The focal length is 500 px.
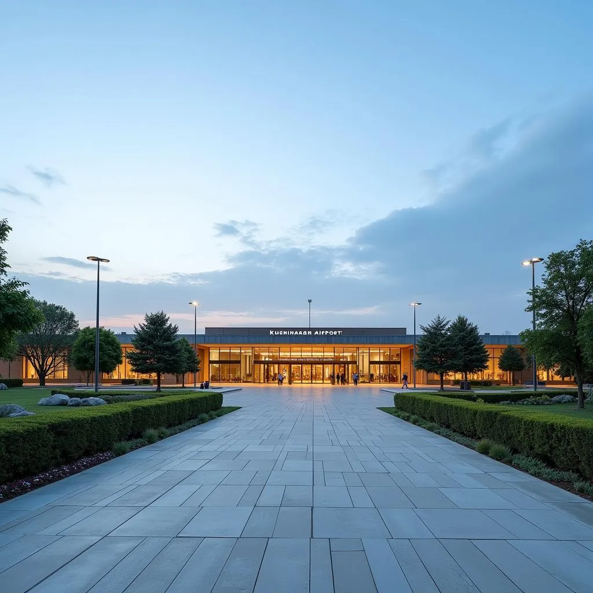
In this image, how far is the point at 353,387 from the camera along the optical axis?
53.2m

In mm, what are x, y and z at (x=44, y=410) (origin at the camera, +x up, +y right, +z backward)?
(-5084, -11211, -22344)

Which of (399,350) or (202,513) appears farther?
(399,350)

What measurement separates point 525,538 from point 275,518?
301 centimetres

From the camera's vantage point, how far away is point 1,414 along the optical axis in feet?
60.0

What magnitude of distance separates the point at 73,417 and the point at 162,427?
5354 millimetres

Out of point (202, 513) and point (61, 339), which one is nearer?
point (202, 513)

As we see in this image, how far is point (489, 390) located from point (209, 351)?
34.6 m

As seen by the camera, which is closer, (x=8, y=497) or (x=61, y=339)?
(x=8, y=497)

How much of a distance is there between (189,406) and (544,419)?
12259mm

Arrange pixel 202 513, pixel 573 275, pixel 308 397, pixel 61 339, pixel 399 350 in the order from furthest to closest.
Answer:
1. pixel 399 350
2. pixel 61 339
3. pixel 308 397
4. pixel 573 275
5. pixel 202 513

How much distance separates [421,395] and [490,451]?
32.9ft

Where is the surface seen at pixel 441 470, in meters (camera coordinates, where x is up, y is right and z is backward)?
(-3.39, 2.83, -9.80)

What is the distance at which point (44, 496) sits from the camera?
7.68 metres

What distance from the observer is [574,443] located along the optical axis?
869 cm

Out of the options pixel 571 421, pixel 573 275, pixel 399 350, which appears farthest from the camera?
pixel 399 350

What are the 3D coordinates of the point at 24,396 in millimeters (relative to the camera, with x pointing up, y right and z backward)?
(-6826, -18577, -34344)

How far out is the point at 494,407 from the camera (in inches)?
534

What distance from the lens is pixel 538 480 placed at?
8914mm

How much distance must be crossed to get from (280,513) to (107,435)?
6184mm

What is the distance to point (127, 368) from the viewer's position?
208ft

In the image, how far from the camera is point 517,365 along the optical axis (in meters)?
55.9

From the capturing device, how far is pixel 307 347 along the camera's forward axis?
62969mm
